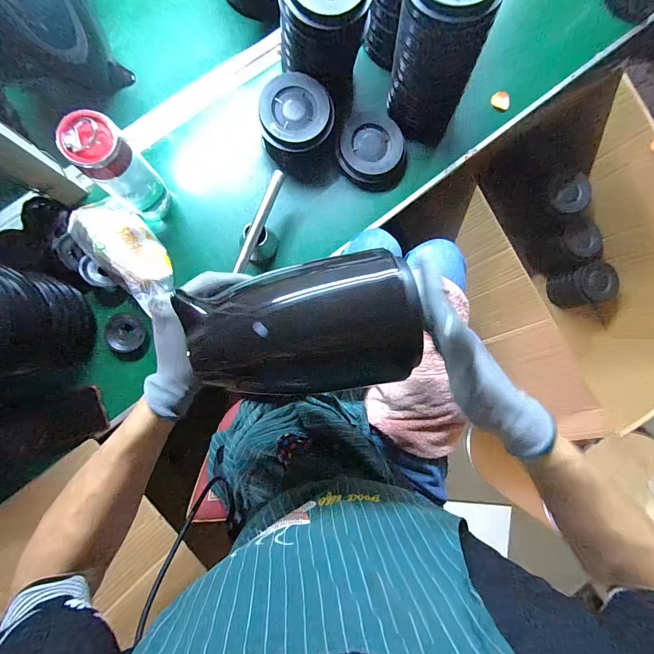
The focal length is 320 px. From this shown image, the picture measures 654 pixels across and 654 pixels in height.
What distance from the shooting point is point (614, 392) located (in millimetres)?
1007

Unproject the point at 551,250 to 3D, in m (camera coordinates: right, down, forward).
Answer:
(0.667, -0.226, 0.959)

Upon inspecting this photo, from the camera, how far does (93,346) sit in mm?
522

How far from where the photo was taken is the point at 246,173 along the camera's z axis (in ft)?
1.861

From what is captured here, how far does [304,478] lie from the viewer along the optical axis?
17.03 inches

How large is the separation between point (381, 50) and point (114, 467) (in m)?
0.734

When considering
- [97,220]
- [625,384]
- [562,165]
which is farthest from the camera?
[625,384]

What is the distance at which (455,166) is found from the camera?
59.4cm

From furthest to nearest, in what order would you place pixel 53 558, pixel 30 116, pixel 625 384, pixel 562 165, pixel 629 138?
pixel 625 384 → pixel 562 165 → pixel 629 138 → pixel 30 116 → pixel 53 558

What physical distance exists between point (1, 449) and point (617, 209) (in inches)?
55.64

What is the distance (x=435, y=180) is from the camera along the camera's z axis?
1.969 feet

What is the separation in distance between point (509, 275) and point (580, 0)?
0.573 metres

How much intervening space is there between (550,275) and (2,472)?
138.2 cm

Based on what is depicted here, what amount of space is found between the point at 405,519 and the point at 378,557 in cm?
7.0

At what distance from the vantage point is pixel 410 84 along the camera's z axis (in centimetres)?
51.6

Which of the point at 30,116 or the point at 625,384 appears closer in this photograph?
the point at 30,116

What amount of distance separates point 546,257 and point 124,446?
44.77 inches

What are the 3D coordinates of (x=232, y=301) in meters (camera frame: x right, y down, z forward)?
(-0.091, -0.024, 0.311)

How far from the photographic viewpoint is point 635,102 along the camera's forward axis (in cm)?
68.9

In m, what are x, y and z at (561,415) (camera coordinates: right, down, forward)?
(0.507, 0.191, 0.699)

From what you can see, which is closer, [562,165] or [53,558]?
[53,558]

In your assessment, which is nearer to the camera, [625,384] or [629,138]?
[629,138]

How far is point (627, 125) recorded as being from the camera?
0.727 metres
